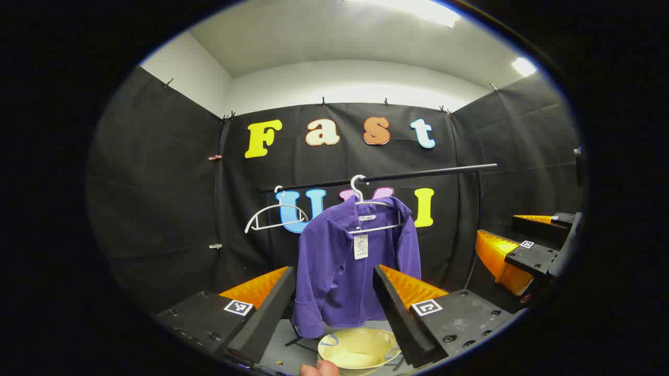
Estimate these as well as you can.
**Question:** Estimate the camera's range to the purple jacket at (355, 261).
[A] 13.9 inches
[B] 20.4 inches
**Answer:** B

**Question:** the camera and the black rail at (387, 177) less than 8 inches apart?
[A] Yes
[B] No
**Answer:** B

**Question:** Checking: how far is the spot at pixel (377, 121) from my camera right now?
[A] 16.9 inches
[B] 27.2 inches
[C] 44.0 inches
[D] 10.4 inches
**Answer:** C

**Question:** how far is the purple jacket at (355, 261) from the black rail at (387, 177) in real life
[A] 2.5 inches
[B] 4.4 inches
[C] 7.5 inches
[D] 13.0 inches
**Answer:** D

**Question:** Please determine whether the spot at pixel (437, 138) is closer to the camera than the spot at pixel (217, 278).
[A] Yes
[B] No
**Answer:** B

